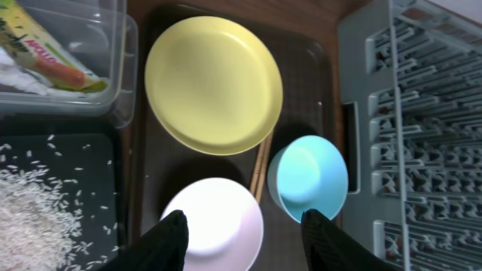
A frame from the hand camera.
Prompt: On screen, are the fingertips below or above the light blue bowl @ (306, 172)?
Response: below

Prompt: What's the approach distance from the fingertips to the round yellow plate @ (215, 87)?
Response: 26 cm

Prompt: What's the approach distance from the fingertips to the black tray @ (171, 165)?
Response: 18 cm

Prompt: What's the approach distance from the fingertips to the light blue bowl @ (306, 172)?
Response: 25 cm

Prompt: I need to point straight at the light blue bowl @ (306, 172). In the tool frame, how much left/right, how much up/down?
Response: right: 10 cm, down: 14 cm

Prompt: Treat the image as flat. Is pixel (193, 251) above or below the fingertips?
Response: below

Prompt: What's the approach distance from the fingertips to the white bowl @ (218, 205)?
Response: 16 cm

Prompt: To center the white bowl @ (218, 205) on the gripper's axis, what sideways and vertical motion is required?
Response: left: 3 cm, down: 14 cm

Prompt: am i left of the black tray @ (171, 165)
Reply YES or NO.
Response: NO

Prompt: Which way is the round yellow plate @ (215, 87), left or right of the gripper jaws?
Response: left

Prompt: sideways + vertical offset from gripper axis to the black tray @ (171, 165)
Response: left: 9 cm, down: 9 cm

